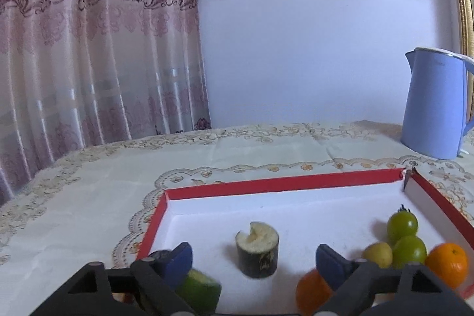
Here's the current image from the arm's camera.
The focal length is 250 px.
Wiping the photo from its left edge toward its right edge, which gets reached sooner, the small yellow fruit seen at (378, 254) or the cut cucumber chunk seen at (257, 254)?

the cut cucumber chunk

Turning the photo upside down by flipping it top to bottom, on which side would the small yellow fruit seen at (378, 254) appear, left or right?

right

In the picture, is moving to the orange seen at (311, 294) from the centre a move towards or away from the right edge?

towards

